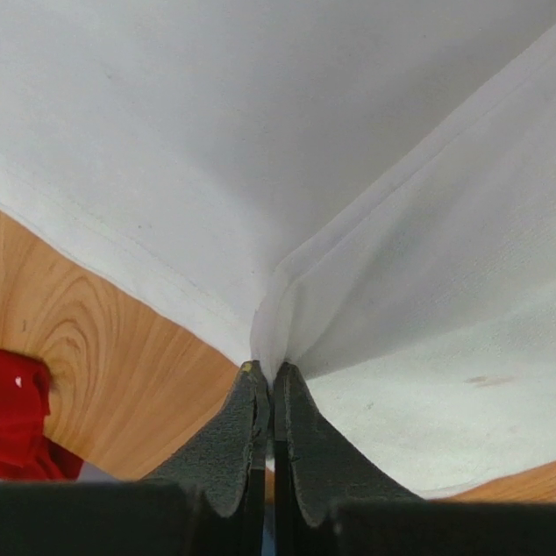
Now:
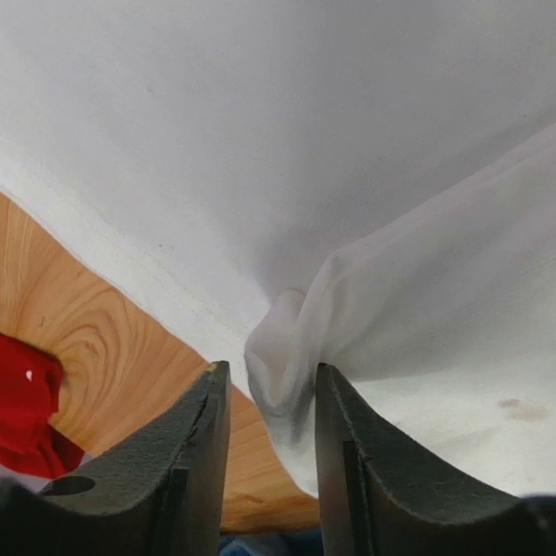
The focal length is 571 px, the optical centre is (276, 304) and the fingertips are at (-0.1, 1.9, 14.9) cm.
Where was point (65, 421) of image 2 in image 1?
[60, 428]
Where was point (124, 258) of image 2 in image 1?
[107, 245]
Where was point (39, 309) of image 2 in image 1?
[20, 313]
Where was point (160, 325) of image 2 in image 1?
[147, 307]
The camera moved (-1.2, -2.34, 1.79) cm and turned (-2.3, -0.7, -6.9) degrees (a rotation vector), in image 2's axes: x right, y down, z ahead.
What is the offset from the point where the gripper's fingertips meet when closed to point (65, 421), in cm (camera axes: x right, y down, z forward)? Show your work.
Match in image 1: (60, 428)
Lens distortion: small
Without the rotation = (60, 428) rotated by (2.3, 0.7, 6.9) degrees = (58, 378)
Disparity in y = 378 - 421 = -43 px
Pixels from centre = 378 - 304 = 74 px
Depth = (focal length × move down - pixels from centre × move ahead) / disparity = (571 × (-2.34) - 74 × 1.79) / (-43) = (-1336.14 - 132.46) / (-43) = -1468.6 / (-43) = 34.2 cm
Right of the camera = (x - centre x) × depth / focal length = (65 - 276) × 34.2 / 571 = -12.6 cm
Down from the camera = (y - centre y) × depth / focal length = (421 - 304) × 34.2 / 571 = 7.0 cm
Offset = (right, down, depth) - fingertips = (-12.6, 7.0, 34.2) - (-0.1, 1.9, 14.9) = (-12.5, 5.1, 19.3) cm
Is that point where the fingertips would close? no
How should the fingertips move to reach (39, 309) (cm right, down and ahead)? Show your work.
Match in image 1: (20, 313)
Lens distortion: small
Without the rotation = (20, 313) rotated by (2.3, 0.7, 6.9) degrees = (30, 260)
Disparity in y = 260 - 309 = -49 px
Pixels from centre = 260 - 304 = -44 px
Depth = (focal length × move down - pixels from centre × move ahead) / disparity = (571 × (-2.34) - (-44) × 1.79) / (-49) = (-1336.14 - (-78.76)) / (-49) = -1257.38 / (-49) = 25.7 cm
Right of the camera = (x - centre x) × depth / focal length = (39 - 276) × 25.7 / 571 = -10.7 cm
Down from the camera = (y - centre y) × depth / focal length = (309 - 304) × 25.7 / 571 = 0.2 cm
Offset = (right, down, depth) - fingertips = (-10.7, 0.2, 25.7) - (-0.1, 1.9, 14.9) = (-10.6, -1.7, 10.8) cm
Is that point where the fingertips would close? no
